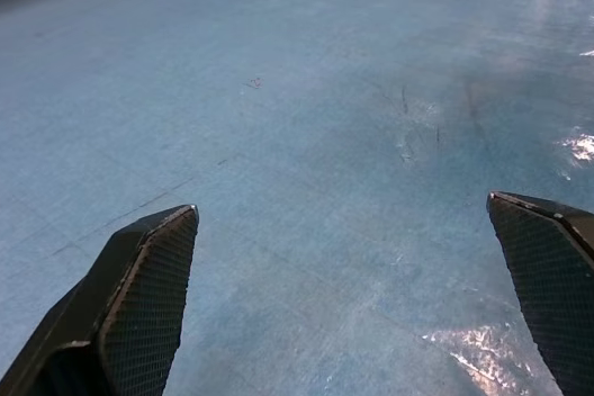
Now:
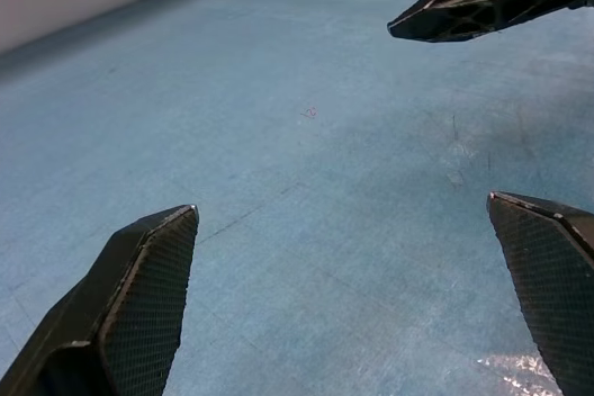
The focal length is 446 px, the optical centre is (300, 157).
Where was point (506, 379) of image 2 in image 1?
[452, 355]
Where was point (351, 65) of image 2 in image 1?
[299, 38]
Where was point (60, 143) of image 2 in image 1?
out of view
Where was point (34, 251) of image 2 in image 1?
out of view
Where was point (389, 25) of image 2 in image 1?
moved
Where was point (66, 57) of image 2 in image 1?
out of view
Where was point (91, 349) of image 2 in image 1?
on the gripper
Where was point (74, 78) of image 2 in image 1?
out of view
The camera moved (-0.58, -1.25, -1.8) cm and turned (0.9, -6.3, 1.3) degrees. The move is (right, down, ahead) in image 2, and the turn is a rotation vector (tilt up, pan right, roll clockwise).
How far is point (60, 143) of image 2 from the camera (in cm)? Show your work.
Same point in image 1: out of view, so can't triangulate
Depth: about 32.7 cm
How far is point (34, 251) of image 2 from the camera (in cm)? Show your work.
Same point in image 1: out of view, so can't triangulate
Depth: about 24.4 cm
